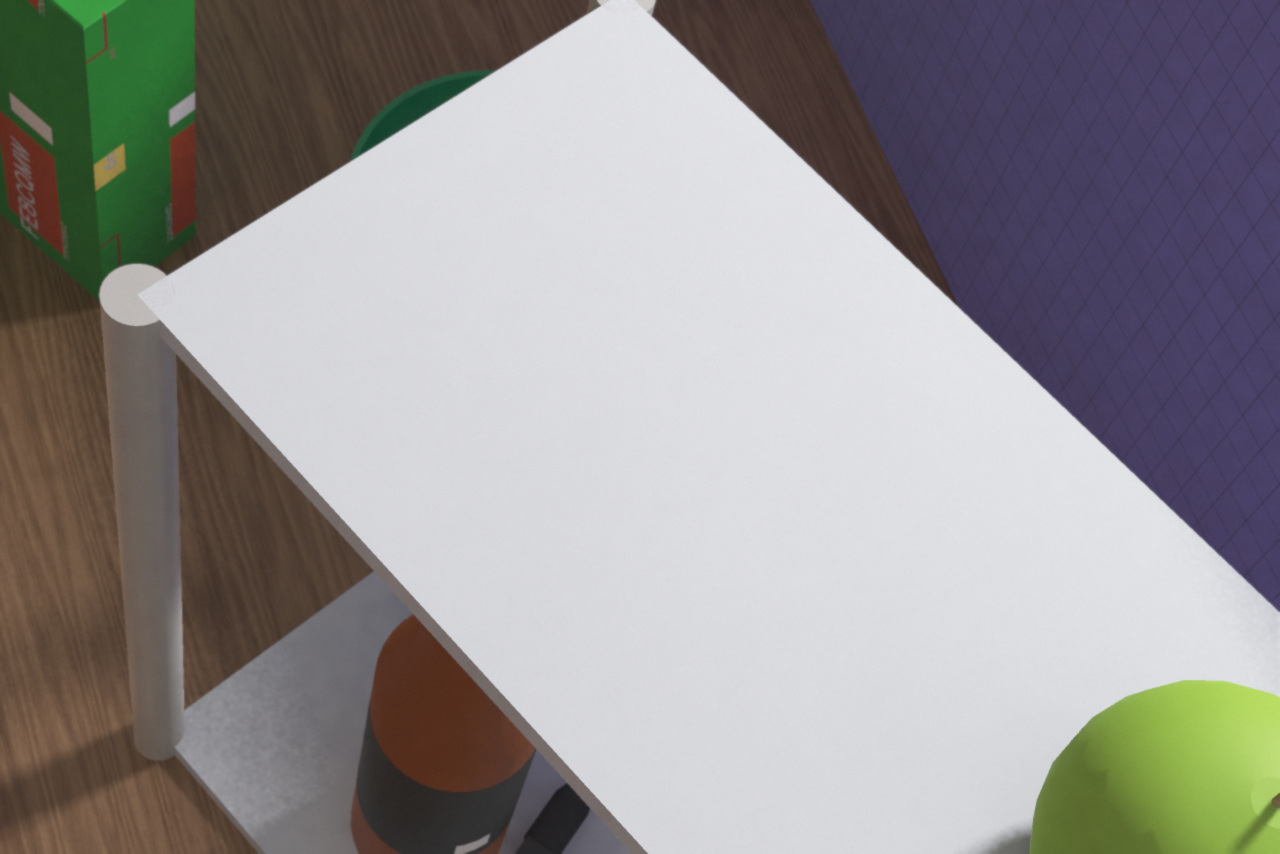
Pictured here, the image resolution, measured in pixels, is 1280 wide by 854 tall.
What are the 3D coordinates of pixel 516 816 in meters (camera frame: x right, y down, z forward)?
(-0.048, 0.152, 0.853)

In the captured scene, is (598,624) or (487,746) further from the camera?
(487,746)

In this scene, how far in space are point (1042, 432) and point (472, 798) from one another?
0.817 ft

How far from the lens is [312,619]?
87.8 cm

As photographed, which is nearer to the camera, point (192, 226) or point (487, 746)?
point (487, 746)

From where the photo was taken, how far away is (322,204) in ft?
1.972

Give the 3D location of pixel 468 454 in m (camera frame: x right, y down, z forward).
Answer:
(-0.045, 0.007, 0.571)

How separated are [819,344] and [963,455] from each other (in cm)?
5.0

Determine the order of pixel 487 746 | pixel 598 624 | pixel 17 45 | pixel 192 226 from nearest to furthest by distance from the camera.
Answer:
1. pixel 598 624
2. pixel 487 746
3. pixel 17 45
4. pixel 192 226

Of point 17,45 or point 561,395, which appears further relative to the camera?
point 17,45

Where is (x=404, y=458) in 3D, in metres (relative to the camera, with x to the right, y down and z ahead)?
(-0.061, 0.008, 0.567)

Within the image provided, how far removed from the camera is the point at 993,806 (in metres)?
0.548

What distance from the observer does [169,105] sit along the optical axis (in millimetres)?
869

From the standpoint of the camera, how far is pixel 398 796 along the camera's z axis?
2.468 feet

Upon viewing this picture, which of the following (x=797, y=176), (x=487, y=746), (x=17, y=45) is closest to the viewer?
(x=797, y=176)

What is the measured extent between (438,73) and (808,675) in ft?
1.796

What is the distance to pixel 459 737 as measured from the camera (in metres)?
0.703

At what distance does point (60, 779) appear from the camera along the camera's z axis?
0.838 metres

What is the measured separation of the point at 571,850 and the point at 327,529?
17.0 centimetres

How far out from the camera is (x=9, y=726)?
2.771 ft

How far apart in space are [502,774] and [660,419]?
0.633ft

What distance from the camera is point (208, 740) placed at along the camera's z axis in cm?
84.7

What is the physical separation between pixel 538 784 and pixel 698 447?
313 millimetres
